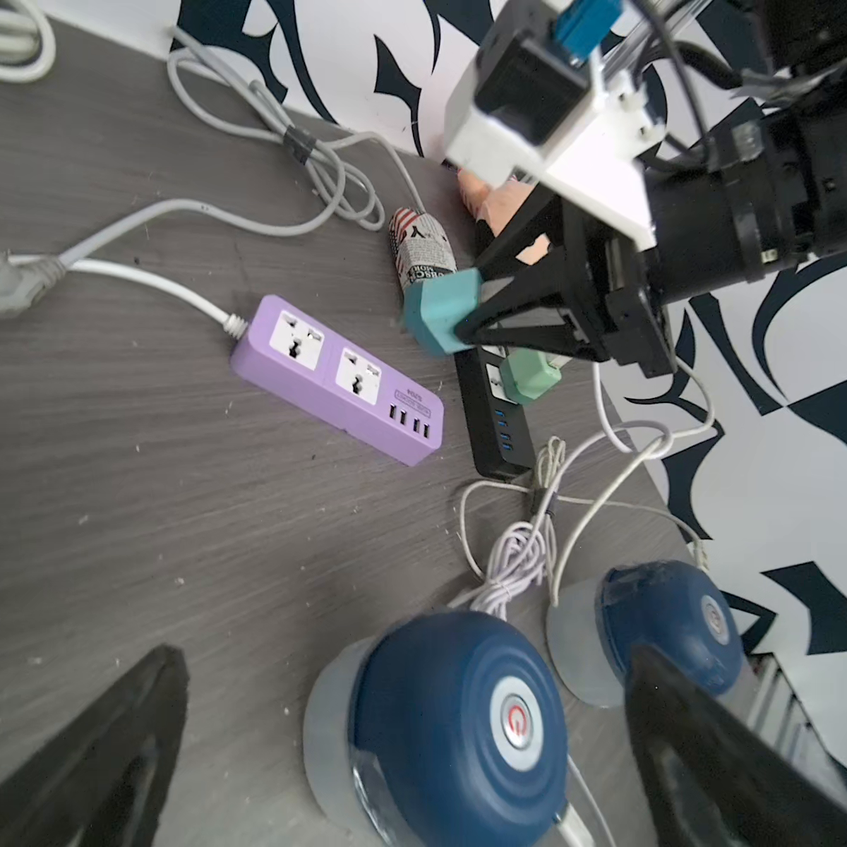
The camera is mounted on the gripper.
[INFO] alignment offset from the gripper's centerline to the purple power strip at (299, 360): 6.2 centimetres to the left and 2.7 centimetres down
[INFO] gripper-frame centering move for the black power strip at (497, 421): 9.1 centimetres to the right and 11.1 centimetres down
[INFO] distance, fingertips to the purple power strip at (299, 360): 24.0 centimetres
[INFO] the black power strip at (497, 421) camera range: 41.9 centimetres
